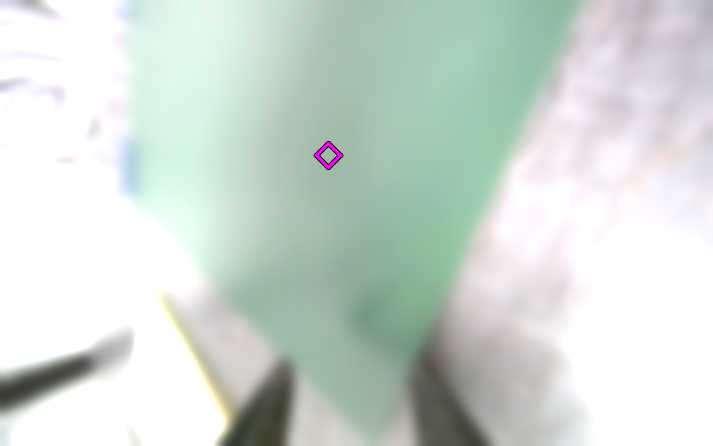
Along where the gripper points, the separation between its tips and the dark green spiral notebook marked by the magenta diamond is 4.7 centimeters.
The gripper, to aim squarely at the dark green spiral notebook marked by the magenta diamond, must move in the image up.
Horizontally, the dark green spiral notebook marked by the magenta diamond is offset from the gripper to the left.
